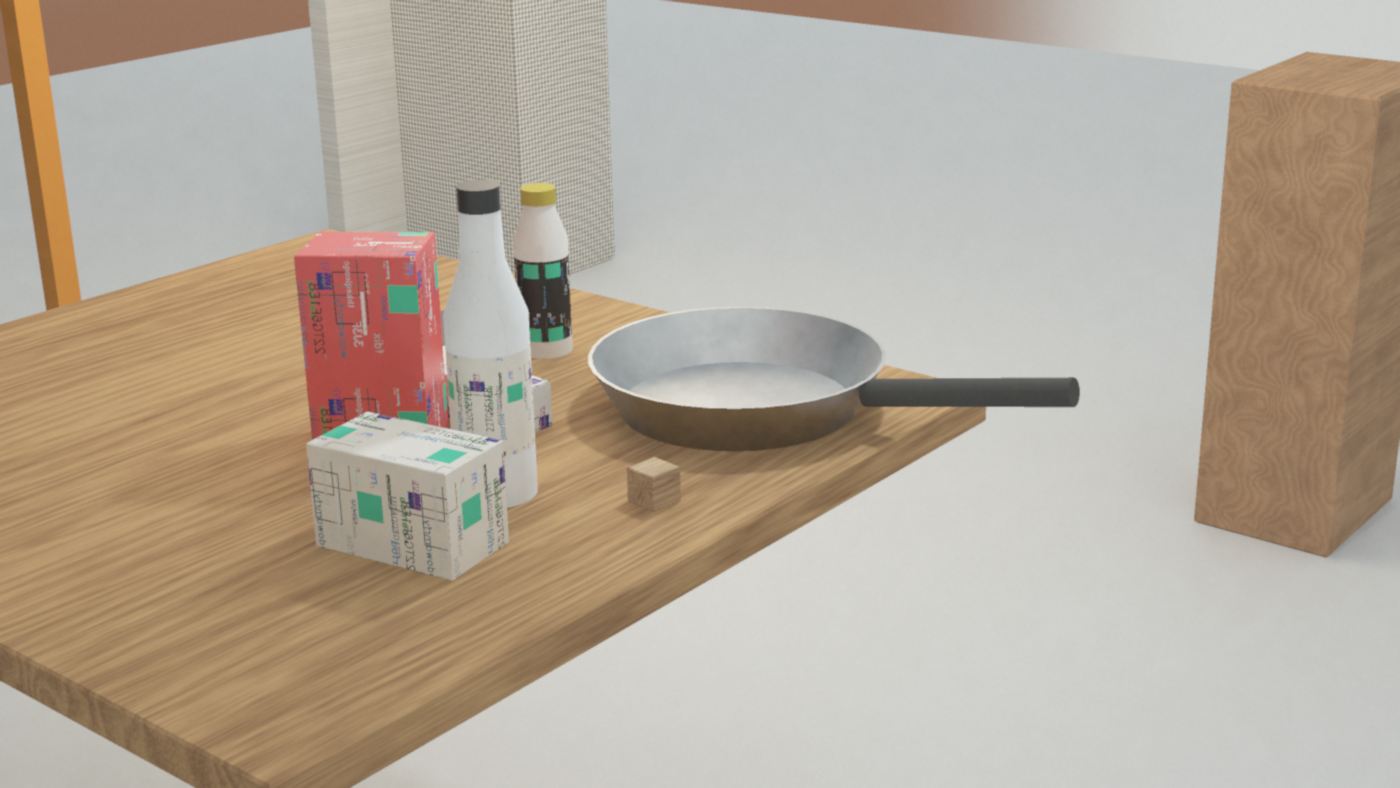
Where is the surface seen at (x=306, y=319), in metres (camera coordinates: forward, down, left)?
(1.391, -0.056, 0.293)

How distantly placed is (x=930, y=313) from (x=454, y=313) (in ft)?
7.910

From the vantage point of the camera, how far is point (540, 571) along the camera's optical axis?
124.5cm

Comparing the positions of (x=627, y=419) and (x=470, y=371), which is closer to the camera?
(x=470, y=371)

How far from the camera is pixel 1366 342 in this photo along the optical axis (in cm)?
253.0

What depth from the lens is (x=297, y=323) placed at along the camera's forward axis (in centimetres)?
173.5

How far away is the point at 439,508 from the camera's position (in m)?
1.218

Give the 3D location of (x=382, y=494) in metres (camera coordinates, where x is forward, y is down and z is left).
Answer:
(1.239, 0.067, 0.211)

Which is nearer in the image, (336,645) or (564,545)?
(336,645)

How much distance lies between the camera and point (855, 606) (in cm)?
249.3

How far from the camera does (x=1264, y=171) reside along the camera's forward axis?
8.180 feet

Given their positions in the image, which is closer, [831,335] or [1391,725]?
[831,335]

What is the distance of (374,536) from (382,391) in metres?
0.181

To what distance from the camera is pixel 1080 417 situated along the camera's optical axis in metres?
3.109

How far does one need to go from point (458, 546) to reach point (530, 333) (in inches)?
16.72

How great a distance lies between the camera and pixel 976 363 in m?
3.360

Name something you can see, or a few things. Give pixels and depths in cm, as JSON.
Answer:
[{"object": "pan", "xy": [773, 374], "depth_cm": 157.6}, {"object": "block", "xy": [653, 484], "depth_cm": 132.2}]

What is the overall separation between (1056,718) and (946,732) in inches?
5.39
